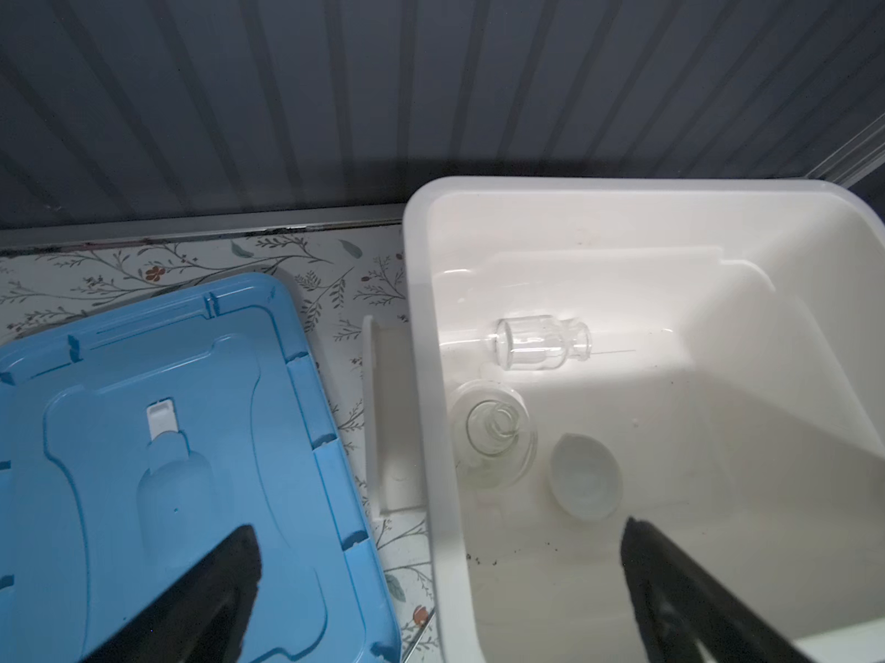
Input: In a 180-degree rotated copy of this photo, is the gripper to the left of the blue lid @ <141, 459>? Return JSON.
Output: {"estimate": "yes"}
Input: If this image were projected onto a thin translucent screen, which side of the upright flask @ <495, 437> would the blue lid @ <141, 459> seem to be on, left or right, to someone standing beside the projector? Return JSON.
Output: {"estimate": "left"}
